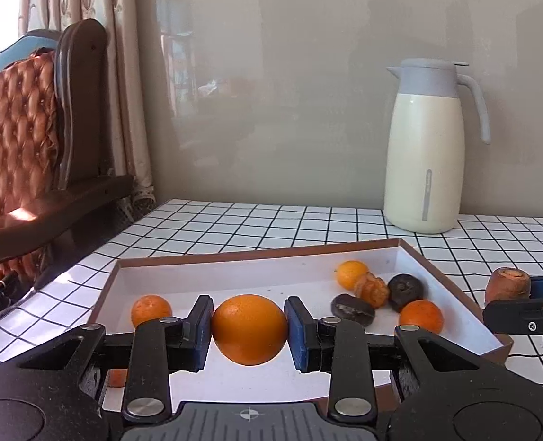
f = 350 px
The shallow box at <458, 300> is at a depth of 291 millimetres.
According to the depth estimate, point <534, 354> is 255 millimetres from the camera.
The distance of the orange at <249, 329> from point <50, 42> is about 776 millimetres.
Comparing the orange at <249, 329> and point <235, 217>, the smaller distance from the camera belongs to the orange at <249, 329>.
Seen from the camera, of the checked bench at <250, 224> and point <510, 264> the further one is the checked bench at <250, 224>.
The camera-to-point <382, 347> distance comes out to 95 millimetres.
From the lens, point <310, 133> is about 658 millimetres away.
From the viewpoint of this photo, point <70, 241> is 558 millimetres away.
